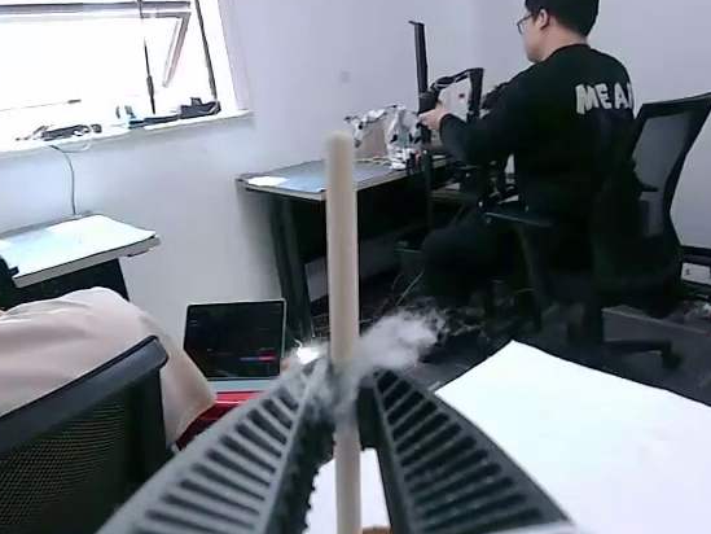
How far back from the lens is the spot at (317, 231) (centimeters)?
Approx. 221.5 cm

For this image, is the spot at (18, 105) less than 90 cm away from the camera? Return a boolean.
False

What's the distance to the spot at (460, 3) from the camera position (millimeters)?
Approx. 2613 mm

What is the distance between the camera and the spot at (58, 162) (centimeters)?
Approx. 176.0 cm

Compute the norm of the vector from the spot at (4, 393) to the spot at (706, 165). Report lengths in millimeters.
Approx. 2273 mm

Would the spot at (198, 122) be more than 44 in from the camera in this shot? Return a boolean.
True

